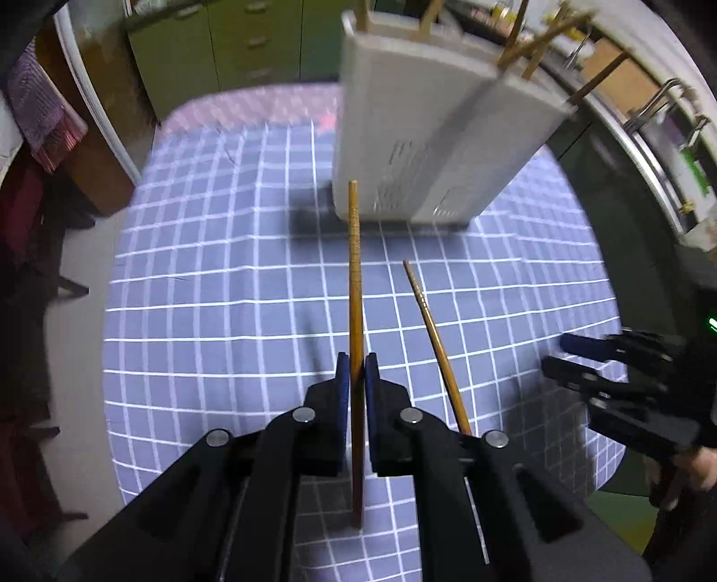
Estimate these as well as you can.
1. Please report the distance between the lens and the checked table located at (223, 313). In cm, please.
19.4 cm
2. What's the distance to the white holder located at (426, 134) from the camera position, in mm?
139 mm
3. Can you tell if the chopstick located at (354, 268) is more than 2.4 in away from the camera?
yep
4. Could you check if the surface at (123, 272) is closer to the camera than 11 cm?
nope
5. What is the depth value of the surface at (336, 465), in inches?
2.6 in
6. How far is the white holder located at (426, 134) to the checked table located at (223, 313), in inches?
7.4 in
